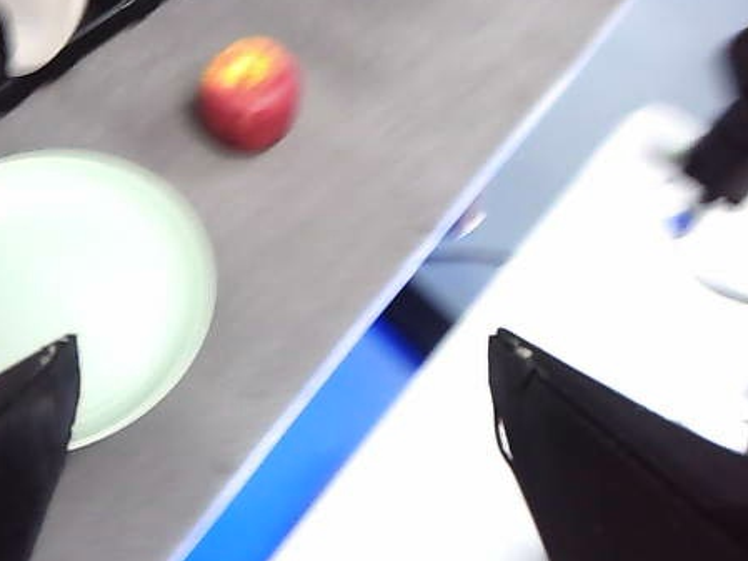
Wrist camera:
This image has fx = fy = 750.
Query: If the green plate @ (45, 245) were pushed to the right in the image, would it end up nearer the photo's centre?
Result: yes
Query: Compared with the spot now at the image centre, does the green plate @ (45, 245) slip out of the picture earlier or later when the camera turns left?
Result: later
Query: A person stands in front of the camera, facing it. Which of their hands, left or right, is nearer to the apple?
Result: right
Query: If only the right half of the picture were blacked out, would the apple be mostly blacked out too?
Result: no
